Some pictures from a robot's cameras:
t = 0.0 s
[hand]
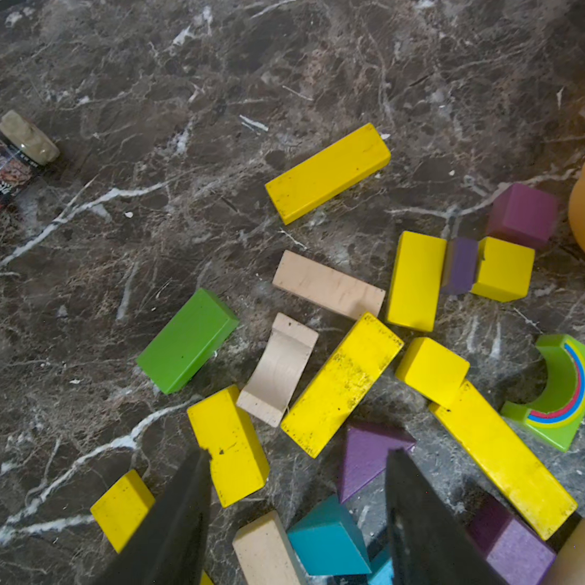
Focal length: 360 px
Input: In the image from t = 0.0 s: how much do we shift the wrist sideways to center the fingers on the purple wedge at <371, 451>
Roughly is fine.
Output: right: 4 cm
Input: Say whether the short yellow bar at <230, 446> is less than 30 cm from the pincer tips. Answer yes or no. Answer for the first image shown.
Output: yes
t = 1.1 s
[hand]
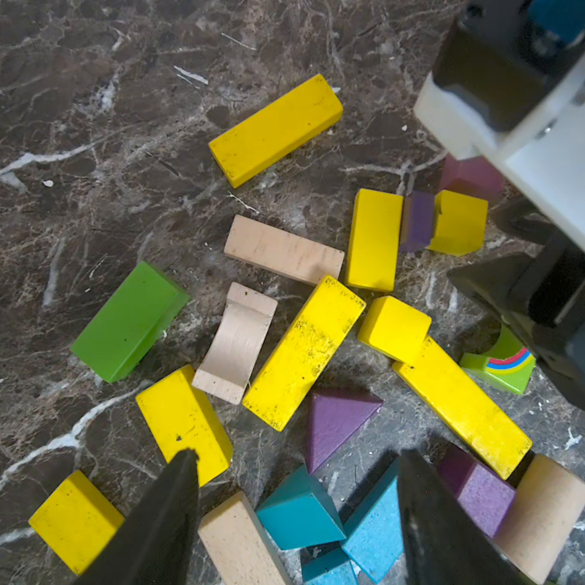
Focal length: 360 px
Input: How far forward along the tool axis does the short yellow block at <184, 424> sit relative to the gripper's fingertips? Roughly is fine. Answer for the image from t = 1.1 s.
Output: 8 cm
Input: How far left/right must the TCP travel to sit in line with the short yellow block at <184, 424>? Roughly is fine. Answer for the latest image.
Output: left: 6 cm
